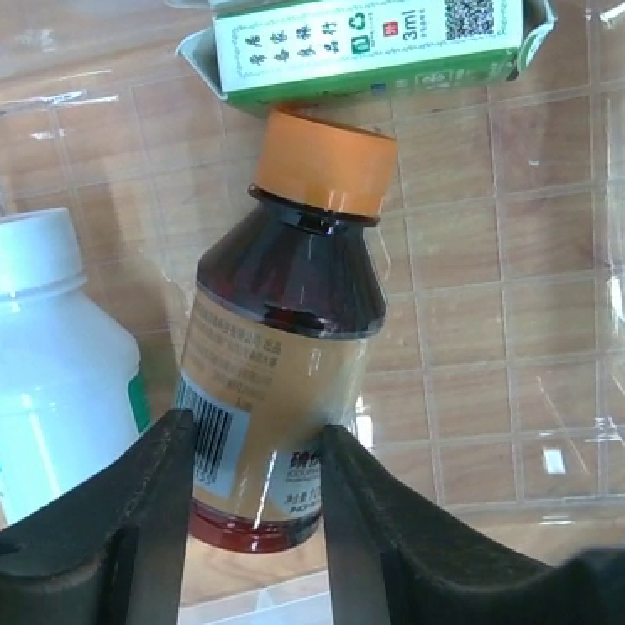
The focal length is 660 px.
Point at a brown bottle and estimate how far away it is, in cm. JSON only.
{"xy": [289, 301], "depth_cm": 12.7}
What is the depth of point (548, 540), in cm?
19.0
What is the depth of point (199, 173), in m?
0.172
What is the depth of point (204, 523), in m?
0.146
